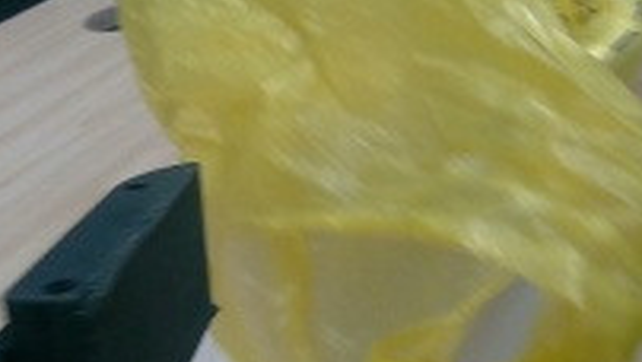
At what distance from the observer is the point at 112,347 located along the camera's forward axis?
7.3 cm

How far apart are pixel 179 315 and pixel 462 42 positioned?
2.23 inches

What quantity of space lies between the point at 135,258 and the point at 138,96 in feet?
1.347

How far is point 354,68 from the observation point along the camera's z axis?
0.359ft

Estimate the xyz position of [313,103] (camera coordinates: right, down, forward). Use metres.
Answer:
(-0.001, -0.012, 0.110)

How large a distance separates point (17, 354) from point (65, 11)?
571mm

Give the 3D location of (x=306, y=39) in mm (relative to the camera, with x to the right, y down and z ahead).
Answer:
(-2, -23, 114)

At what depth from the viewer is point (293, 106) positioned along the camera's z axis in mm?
110

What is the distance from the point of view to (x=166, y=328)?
0.086 m

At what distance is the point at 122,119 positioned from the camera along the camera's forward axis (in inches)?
17.75

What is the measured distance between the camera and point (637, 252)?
84 millimetres

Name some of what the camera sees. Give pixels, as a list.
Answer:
- bag (427, 214)

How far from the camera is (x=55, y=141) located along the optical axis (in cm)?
43.9

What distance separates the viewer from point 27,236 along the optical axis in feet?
1.219
